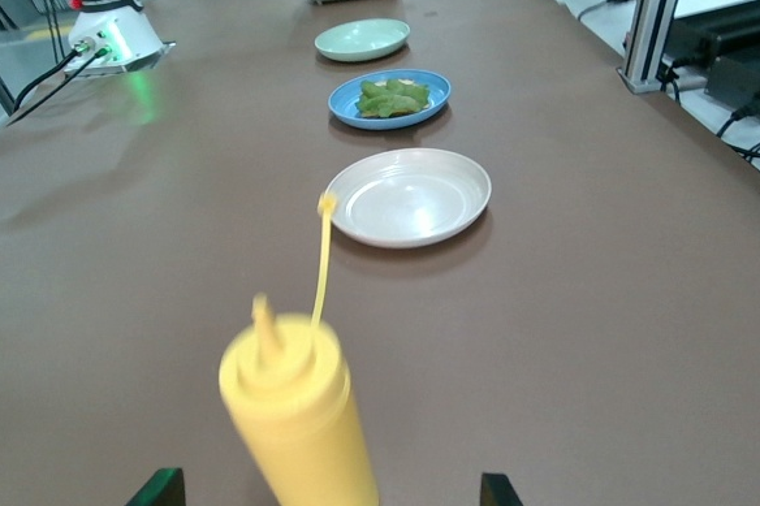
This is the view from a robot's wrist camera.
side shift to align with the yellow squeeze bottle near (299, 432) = 20 mm to the left.
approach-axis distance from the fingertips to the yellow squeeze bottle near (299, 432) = 61 mm.
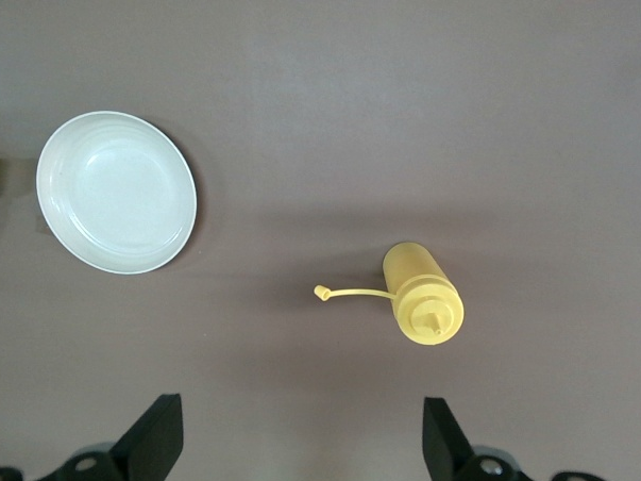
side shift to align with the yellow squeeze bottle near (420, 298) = 87 mm to the right.
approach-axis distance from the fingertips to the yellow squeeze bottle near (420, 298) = 188 mm.
